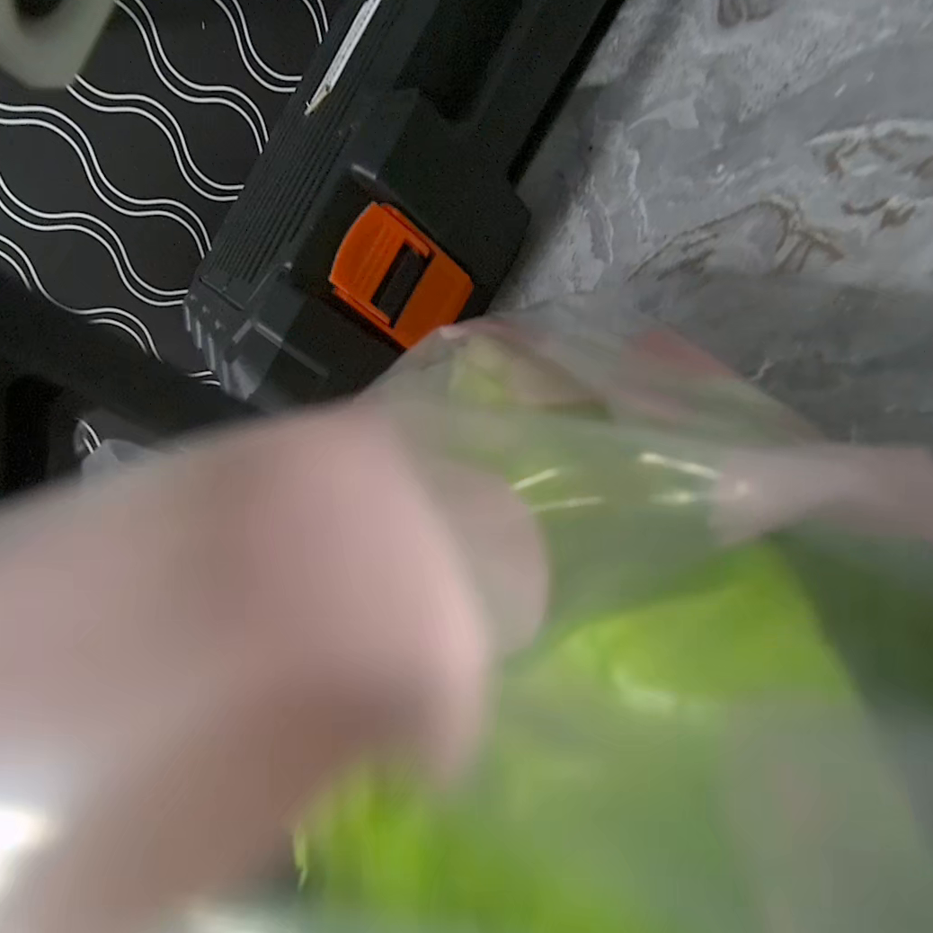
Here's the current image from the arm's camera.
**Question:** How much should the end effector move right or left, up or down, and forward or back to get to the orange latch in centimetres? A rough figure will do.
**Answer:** left by 2, up by 6 and forward by 17

